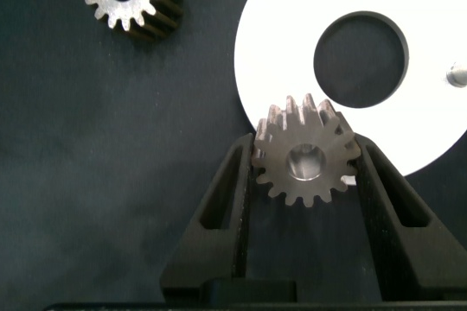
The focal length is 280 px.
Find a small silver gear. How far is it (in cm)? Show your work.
Pixel: (307, 147)
Endpoints: (255, 140), (349, 161)
Apparent size = sqrt((349 - 255)^2 + (161 - 140)^2) = 96 px
True size: about 3.7 cm
Depth = focal length * true size / apparent size = 280 * 3.7 / 96 = 10.8 cm
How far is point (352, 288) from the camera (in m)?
0.179
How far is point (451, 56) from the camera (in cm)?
14.3
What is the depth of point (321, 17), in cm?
14.5
